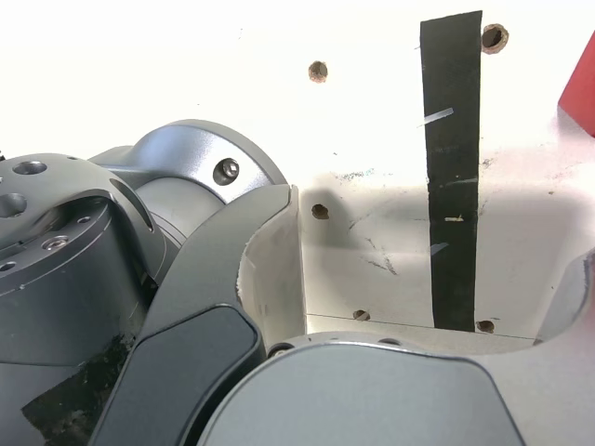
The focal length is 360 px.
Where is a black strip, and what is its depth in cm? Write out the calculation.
Pixel: (453, 167)
Endpoints: (427, 170), (478, 171)
Apparent size = √((478 − 427)² + (171 − 170)²) = 51 px
Actual size ≈ 2.0 cm
Depth = focal length × actual size ÷ apparent size = 360 × 2.0 ÷ 51 = 14.1 cm
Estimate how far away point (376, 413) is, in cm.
5.1
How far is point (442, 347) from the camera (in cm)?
20.6
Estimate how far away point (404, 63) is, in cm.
13.9
